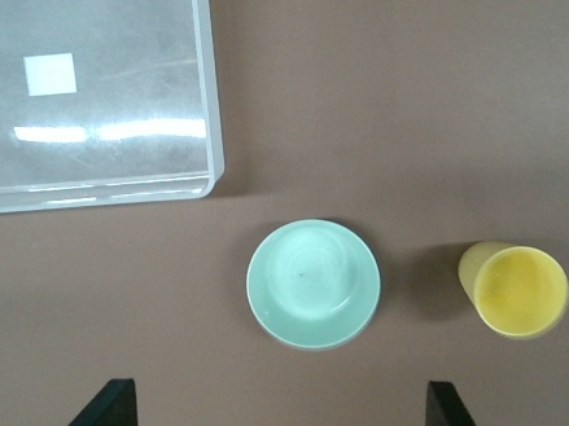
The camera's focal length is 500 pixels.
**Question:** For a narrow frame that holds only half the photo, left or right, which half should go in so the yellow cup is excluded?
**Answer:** Left.

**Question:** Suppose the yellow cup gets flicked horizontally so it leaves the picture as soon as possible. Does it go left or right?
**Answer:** Right.

